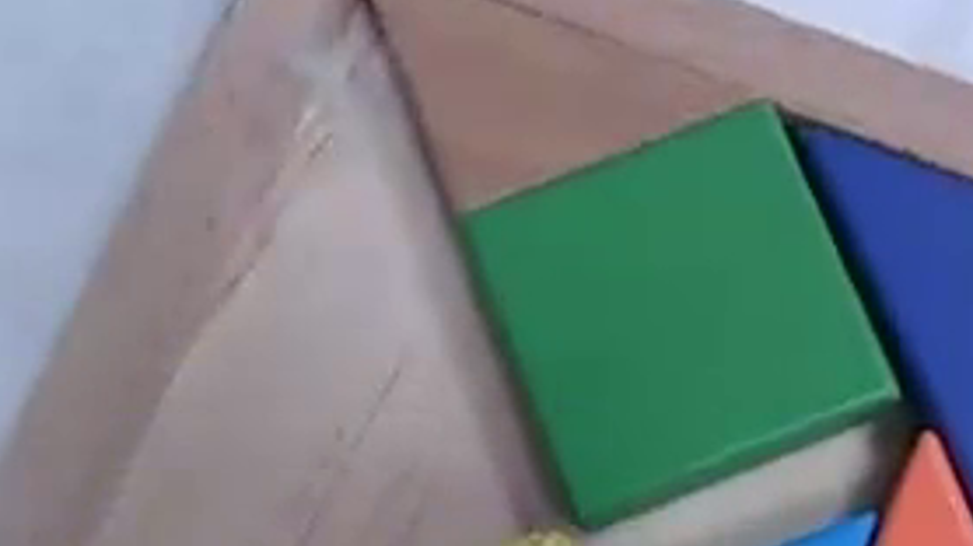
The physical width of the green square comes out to 0.04 m.
